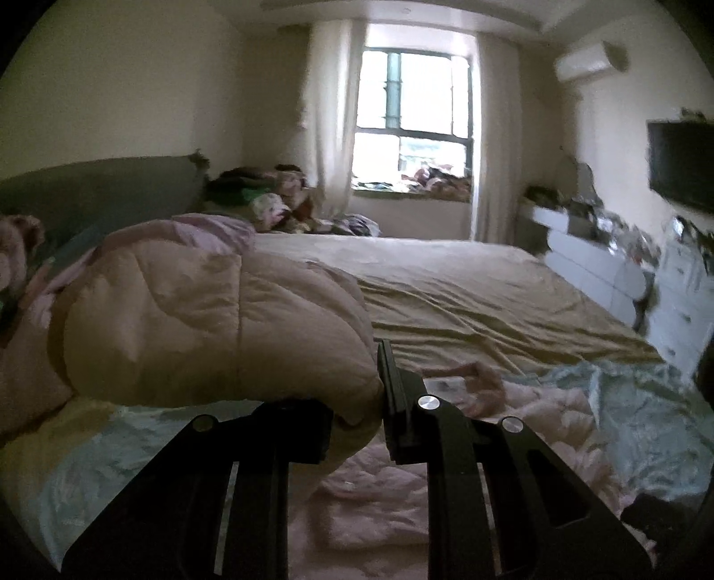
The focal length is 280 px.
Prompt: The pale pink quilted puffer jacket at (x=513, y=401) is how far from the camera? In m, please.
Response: 0.402m

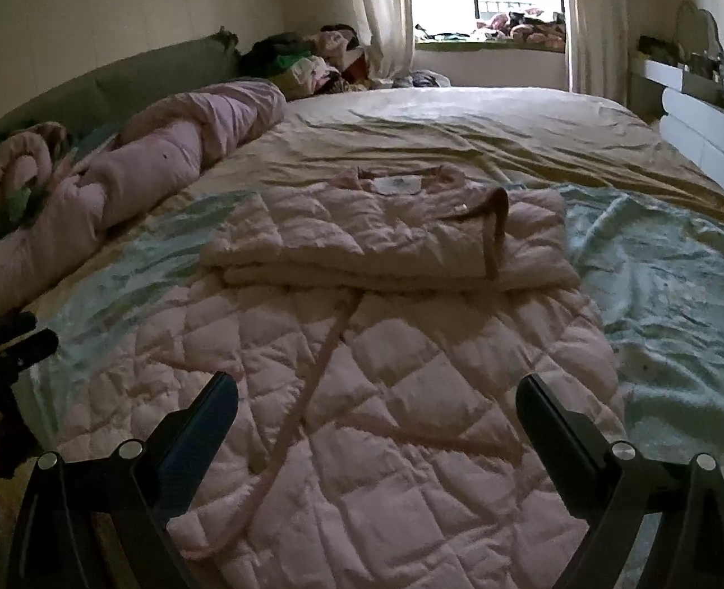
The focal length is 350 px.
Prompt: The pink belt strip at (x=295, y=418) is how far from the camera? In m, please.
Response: 0.263m

